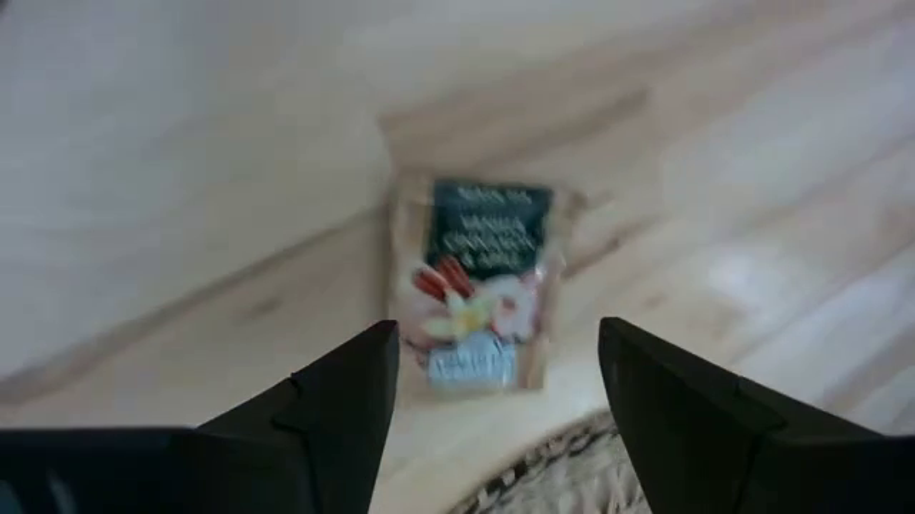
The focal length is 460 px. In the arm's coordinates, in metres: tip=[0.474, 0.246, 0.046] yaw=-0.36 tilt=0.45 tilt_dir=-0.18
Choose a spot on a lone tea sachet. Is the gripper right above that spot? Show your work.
Lone tea sachet: pixel (472, 281)
Spot straight below the gripper: (443, 295)
Gap right in the picture ≈ 0.010 m
Gap up in the picture ≈ 0.003 m
Picture right, in the arm's axes = (cos(yaw), sin(yaw)) = (cos(-0.36), sin(-0.36)) = (0.936, -0.352)
Picture up, in the arm's axes = (-sin(yaw), cos(yaw)) = (0.352, 0.936)
Move = gap right * picture right + gap up * picture up = 0.010 * (0.936, -0.352) + 0.003 * (0.352, 0.936) = (0.010, -0.001) m
New position = tip + move = (0.474, 0.246) + (0.010, -0.001) = (0.484, 0.245) m
Distance to move = sqrt(0.010^2 + (-0.001)^2) = 0.010 m
Lined up (within 0.02 m)? 0.010 < 0.02, so yes
